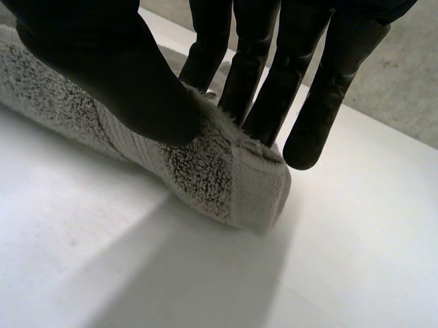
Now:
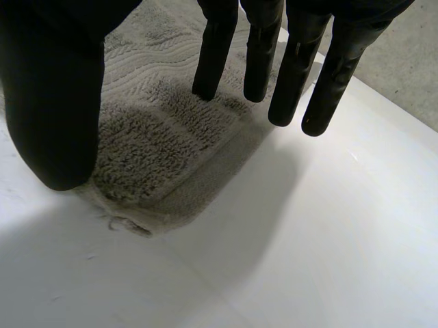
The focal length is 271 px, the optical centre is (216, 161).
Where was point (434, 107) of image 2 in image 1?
[386, 108]
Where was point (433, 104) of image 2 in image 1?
[385, 106]
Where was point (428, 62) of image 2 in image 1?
[373, 73]
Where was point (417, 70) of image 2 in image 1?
[366, 81]
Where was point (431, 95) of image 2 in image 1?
[381, 99]
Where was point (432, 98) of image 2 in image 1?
[383, 101]
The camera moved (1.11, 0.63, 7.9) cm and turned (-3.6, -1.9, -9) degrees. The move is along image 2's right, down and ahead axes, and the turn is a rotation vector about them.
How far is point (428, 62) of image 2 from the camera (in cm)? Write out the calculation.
Same point in image 1: (373, 73)
Lens distortion: small
With the camera's turn undone = (373, 73) rotated by (3.6, 1.9, 9) degrees = (402, 79)
Disparity in x = 402 - 428 = -26 px
Pixels from centre = 402 - 216 = 186 px
Depth = (focal length · move right - pixels from centre · move ahead) / disparity = (271 · 1.11 - 186 · 7.9) / (-26) = (300.81 - 1469.4) / (-26) = -1168.59 / (-26) = 44.9 cm
